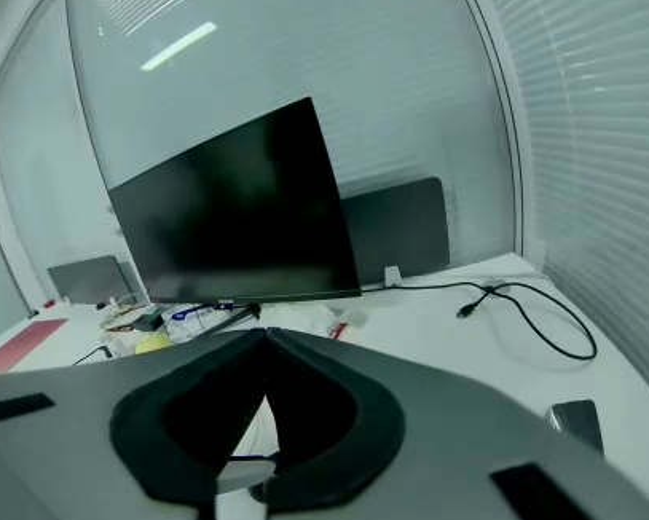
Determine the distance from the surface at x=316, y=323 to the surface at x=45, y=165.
146.2 cm
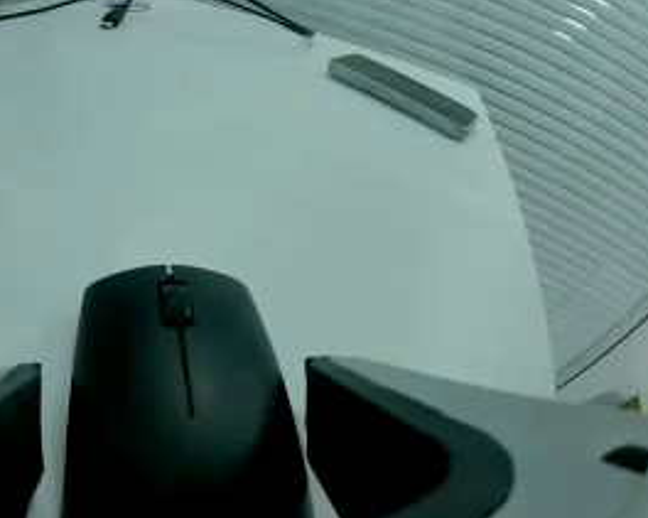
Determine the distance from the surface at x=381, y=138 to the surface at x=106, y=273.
23.5 cm
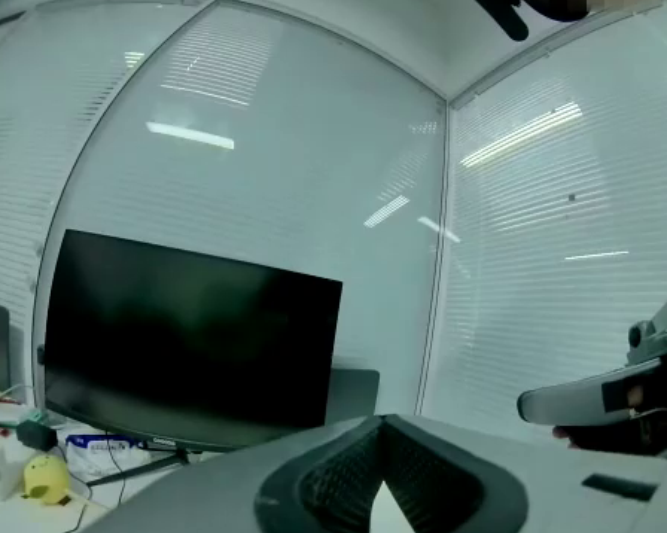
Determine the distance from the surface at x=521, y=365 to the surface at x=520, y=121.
90.5 cm
